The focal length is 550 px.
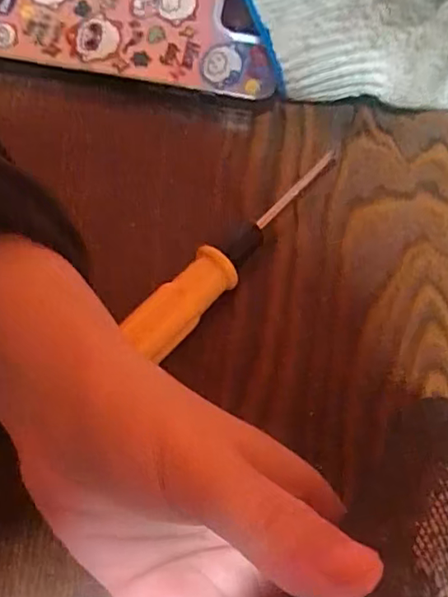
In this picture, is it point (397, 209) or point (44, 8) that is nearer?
point (397, 209)

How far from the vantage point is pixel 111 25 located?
29.6 cm

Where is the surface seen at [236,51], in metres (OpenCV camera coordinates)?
(0.008, -0.110, 0.292)

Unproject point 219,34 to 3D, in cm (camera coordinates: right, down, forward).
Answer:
(0.0, -11.9, 29.8)

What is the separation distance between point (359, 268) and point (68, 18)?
18.4cm

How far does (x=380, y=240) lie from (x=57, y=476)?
0.172 meters

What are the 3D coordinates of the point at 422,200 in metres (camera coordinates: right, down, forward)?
(0.093, -0.041, 0.267)

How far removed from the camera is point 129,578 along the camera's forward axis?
0.146m

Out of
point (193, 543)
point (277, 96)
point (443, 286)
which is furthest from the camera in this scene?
point (277, 96)

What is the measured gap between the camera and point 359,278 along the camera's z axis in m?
0.244

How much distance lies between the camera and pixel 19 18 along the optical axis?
0.299m

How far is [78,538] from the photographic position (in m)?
0.150

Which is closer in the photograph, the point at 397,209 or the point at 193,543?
the point at 193,543

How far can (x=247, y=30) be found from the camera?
292mm

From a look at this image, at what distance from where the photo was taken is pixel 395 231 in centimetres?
25.6

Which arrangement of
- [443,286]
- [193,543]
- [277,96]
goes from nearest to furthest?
[193,543] < [443,286] < [277,96]

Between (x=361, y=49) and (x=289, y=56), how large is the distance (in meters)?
0.032

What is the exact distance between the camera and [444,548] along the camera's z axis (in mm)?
125

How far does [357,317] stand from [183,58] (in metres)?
0.146

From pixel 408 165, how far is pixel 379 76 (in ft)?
0.130

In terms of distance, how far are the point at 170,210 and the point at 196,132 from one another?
0.045 m

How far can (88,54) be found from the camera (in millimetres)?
286

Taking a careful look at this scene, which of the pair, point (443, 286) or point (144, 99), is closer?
point (443, 286)
